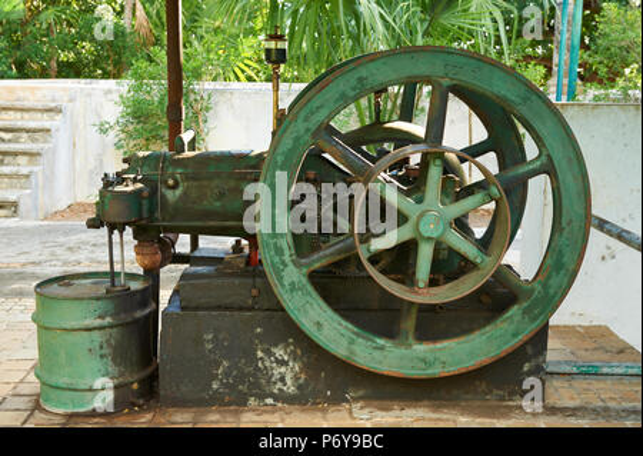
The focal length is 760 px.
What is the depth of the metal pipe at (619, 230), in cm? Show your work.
Edges: (591, 221), (641, 244)
Real span ≈ 19.5 cm
Span in the image = √((641 − 591)² + (244 − 221)²) = 55 px
Distance from the camera = focal length × real span / span in the image = 760 × 19.5 / 55 = 269.5 cm
